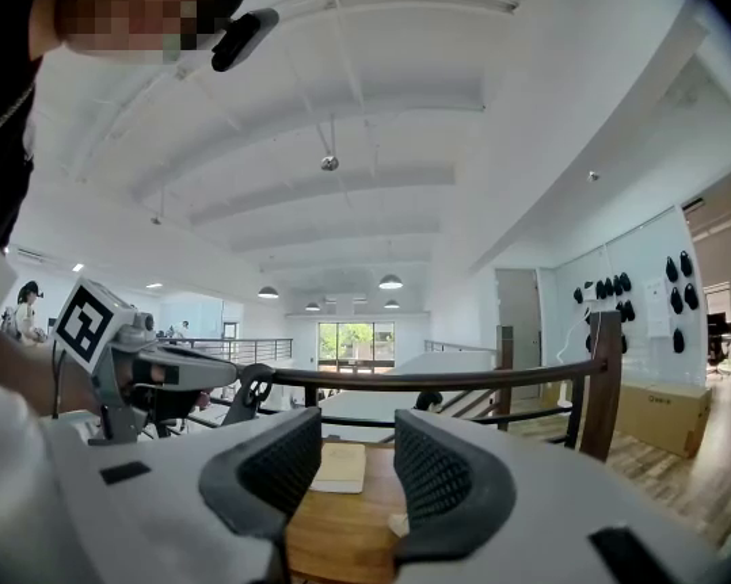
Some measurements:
- Camera distance of the spot at <305, 240> (meters)?
- ~4.56 meters
- Is the spot at <246, 207> more distant from the camera than 4.9 meters? Yes or no?
- No
- Estimate the distance between the camera and the spot at <271, 137>. Use meters.
- ~2.00 meters
- How much further from the lens than the spot at <345, 119> is the spot at <186, 228> (meters)?
- ~1.89 meters
- Can you tell how far the spot at <473, 411> is from the camera (meters)?
- ~1.91 meters
- depth from camera for the spot at <387, 142>
Use meters.
- ~2.46 meters
- What distance is there between the spot at <305, 240> and the spot at <345, 119> (meters)?
- ~2.97 meters
